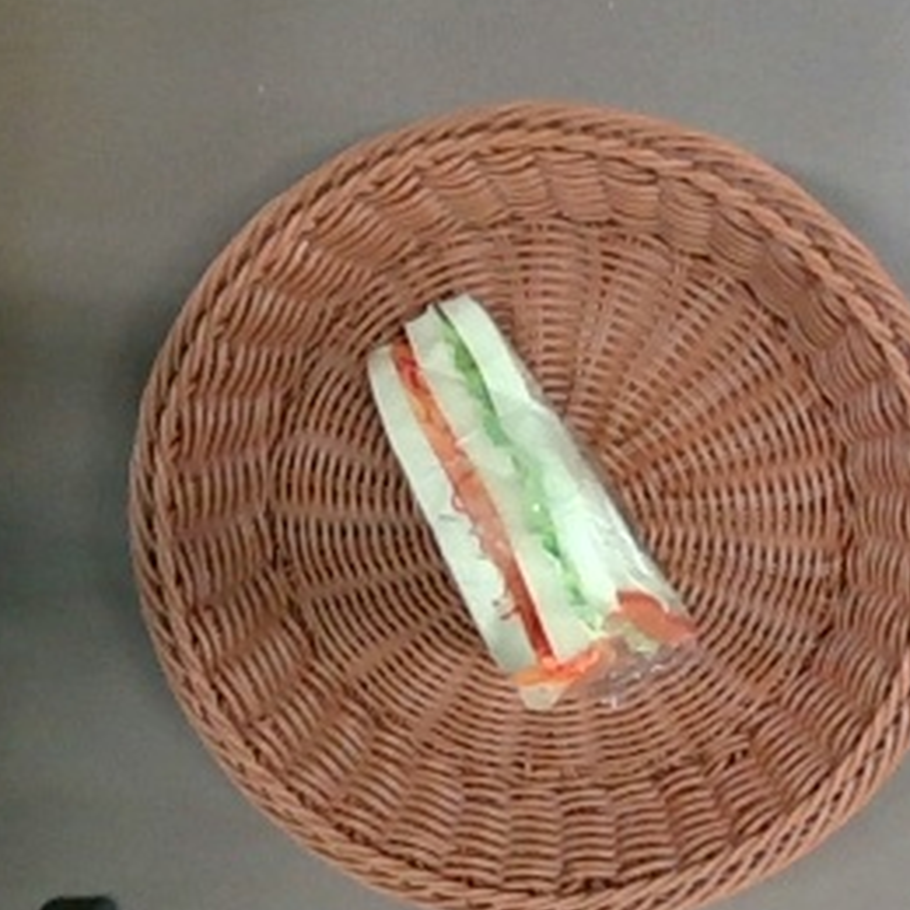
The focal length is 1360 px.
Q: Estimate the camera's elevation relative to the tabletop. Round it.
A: Approximately 51 cm
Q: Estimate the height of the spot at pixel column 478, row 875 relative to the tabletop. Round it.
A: Approximately 5 cm
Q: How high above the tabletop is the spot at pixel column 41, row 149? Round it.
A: Approximately 0 cm
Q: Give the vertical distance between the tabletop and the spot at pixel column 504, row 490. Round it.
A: Approximately 8 cm
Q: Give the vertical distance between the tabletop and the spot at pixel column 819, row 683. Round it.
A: Approximately 3 cm
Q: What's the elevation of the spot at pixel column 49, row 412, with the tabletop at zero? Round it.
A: Approximately 0 cm
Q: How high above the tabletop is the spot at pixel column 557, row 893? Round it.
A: Approximately 5 cm
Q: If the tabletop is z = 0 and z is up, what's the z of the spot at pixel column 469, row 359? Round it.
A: Approximately 5 cm
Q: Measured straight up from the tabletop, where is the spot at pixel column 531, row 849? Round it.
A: Approximately 4 cm
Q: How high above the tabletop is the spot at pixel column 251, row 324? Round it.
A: Approximately 4 cm
